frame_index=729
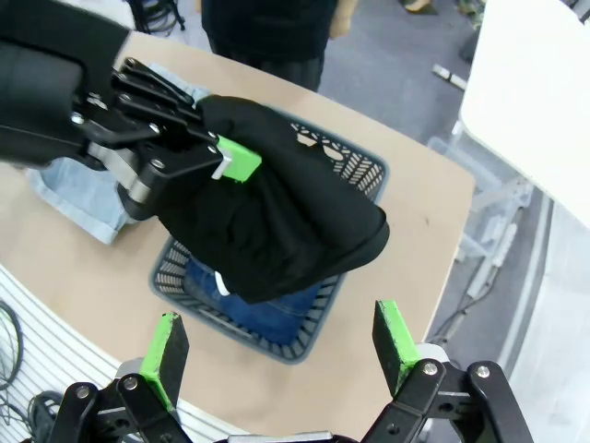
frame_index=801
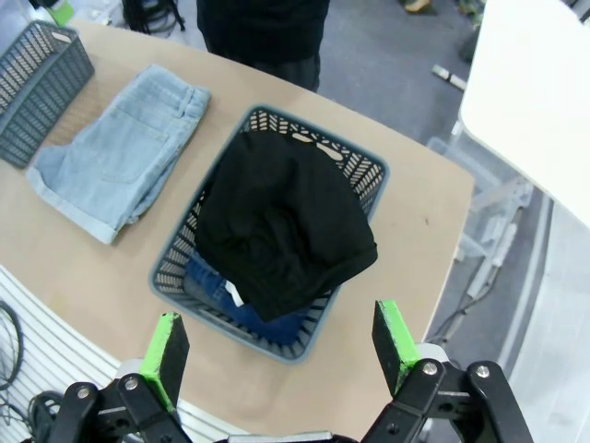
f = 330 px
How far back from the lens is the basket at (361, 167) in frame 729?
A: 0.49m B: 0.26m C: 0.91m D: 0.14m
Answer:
A
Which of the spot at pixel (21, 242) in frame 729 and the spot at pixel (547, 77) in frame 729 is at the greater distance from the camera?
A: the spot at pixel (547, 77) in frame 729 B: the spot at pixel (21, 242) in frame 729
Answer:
A
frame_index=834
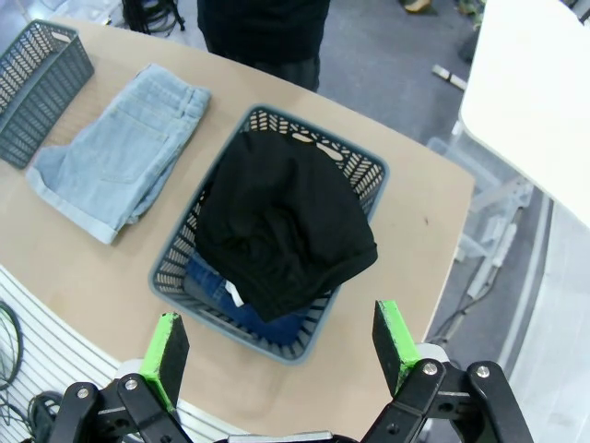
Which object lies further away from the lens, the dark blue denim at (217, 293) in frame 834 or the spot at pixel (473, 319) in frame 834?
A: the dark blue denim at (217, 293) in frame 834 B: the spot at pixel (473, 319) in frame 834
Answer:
B
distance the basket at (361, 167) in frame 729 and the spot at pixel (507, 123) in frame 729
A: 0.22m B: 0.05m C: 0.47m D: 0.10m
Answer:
C
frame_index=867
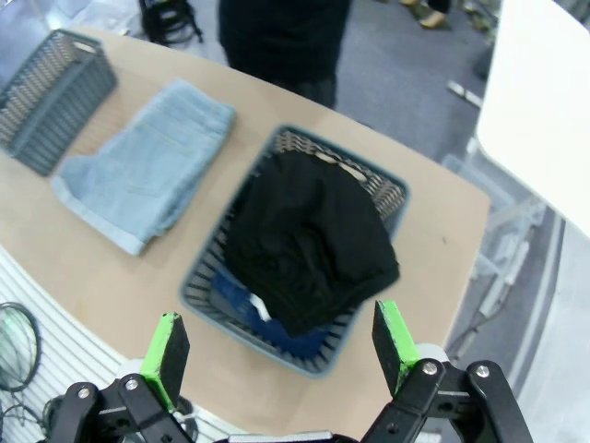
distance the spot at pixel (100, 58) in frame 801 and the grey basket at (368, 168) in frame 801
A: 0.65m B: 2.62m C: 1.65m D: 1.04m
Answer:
A
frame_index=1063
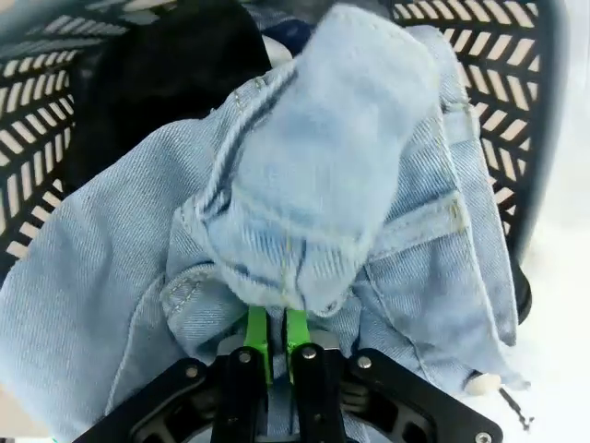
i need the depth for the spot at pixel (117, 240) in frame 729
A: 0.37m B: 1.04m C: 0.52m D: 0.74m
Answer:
C
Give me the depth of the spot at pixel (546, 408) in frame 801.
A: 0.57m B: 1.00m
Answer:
B
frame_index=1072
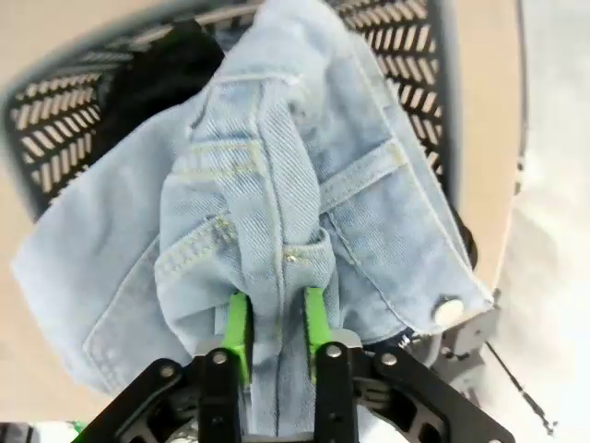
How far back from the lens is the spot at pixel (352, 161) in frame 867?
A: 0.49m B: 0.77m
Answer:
A
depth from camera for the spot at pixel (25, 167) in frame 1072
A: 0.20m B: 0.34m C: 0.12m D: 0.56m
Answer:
C
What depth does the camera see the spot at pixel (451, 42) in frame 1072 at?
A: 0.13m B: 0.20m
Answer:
A
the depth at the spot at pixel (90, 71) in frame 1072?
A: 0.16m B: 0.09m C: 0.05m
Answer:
A
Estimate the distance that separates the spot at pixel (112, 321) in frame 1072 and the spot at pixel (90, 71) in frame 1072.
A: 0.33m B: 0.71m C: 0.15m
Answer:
C
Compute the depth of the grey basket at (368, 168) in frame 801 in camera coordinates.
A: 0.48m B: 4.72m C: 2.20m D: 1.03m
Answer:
A
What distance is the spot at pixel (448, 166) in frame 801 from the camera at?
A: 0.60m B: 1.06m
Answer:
A
